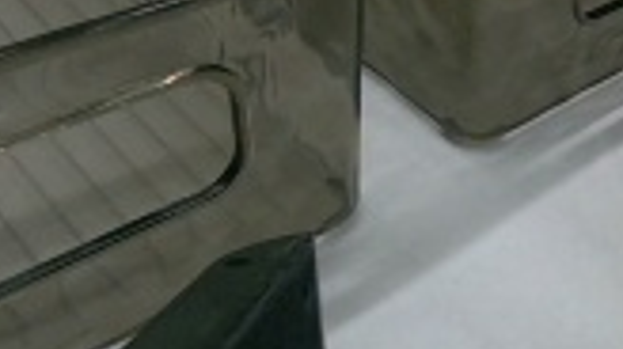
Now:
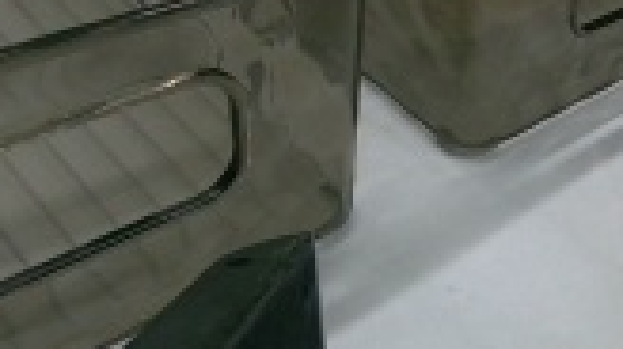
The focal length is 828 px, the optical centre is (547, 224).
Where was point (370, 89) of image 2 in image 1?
[374, 81]
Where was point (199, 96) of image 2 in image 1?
[202, 91]
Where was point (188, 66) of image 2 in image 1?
[188, 61]
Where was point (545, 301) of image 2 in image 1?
[552, 291]
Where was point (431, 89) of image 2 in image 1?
[435, 80]
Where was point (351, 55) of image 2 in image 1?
[352, 47]
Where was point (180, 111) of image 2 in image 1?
[184, 106]
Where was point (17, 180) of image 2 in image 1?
[26, 178]
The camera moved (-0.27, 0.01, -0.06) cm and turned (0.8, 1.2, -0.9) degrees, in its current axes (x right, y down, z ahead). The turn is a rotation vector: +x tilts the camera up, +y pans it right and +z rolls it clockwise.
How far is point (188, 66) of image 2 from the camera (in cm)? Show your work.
Same point in image 1: (188, 61)
Lens distortion: small
With the camera's turn undone = (188, 61) rotated by (-0.8, -1.2, 0.9) degrees = (171, 66)
Parallax in x = 171 - 188 = -17 px
Pixels from centre = 171 - 547 = -376 px
Depth = (focal length * move right - pixels from centre * move ahead) / parallax = (828 * (-0.27) - (-376) * (-0.06)) / (-17) = (-223.56 - 22.56) / (-17) = -246.12 / (-17) = 14.5 cm
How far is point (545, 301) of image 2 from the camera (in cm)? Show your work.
Same point in image 1: (552, 291)
Lens distortion: small
With the camera's turn undone = (552, 291) rotated by (-0.8, -1.2, 0.9) degrees = (534, 303)
Parallax in x = 534 - 545 = -11 px
Pixels from centre = 534 - 547 = -13 px
Depth = (focal length * move right - pixels from centre * move ahead) / parallax = (828 * (-0.27) - (-13) * (-0.06)) / (-11) = (-223.56 - 0.78) / (-11) = -224.34 / (-11) = 20.4 cm
